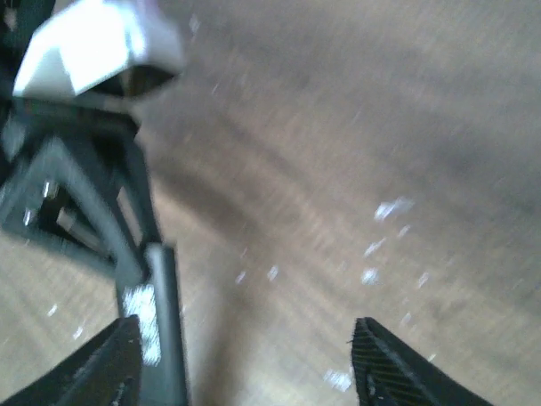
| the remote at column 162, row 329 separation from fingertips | 10.3 cm |
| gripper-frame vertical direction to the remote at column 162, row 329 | down |
